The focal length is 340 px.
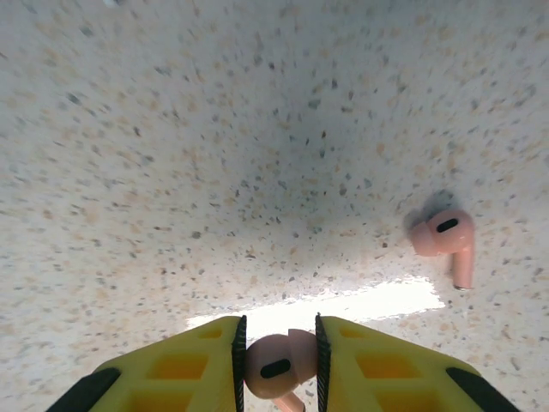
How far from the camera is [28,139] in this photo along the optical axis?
14.1 cm

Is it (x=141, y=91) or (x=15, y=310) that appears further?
(x=15, y=310)

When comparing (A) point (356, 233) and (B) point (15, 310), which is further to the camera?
(B) point (15, 310)

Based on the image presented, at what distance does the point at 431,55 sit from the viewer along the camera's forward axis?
0.386 ft

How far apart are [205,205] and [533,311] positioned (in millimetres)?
137

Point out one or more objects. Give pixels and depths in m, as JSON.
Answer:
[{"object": "tiny pink stemmed earbud", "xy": [277, 366], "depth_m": 0.080}]

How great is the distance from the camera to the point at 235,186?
135 millimetres

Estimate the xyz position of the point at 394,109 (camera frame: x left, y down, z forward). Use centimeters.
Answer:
(-4.3, -3.7, 12.2)

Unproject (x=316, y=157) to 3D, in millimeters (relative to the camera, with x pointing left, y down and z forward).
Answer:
(-16, -20, 129)

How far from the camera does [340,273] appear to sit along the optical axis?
13.7 centimetres

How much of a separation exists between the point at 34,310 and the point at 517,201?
0.213 meters

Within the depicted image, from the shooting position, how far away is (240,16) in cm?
12.2

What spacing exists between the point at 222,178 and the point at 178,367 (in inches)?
3.11

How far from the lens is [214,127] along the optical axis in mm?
131

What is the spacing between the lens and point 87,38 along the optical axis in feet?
0.427

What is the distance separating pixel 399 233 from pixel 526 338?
0.067 meters

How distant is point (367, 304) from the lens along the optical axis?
0.138 m
